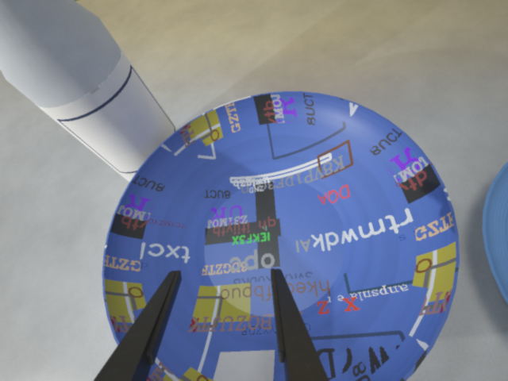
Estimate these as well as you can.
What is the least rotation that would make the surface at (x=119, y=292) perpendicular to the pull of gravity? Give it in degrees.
58°.
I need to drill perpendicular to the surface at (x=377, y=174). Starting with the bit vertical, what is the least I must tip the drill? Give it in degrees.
42°.
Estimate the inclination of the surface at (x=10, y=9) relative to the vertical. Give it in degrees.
25°.
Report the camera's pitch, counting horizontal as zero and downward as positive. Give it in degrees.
57°.
